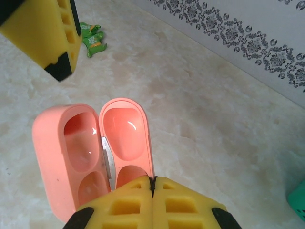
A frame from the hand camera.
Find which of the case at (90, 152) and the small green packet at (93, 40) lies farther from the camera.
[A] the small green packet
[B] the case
A
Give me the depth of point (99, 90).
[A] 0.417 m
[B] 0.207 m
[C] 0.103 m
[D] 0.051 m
A
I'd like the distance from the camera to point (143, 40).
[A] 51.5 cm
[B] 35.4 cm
A
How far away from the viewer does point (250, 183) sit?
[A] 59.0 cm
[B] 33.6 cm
B
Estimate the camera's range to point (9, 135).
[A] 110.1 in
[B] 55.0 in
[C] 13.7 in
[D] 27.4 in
C
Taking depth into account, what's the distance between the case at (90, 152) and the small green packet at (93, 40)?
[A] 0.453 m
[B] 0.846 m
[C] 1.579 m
A
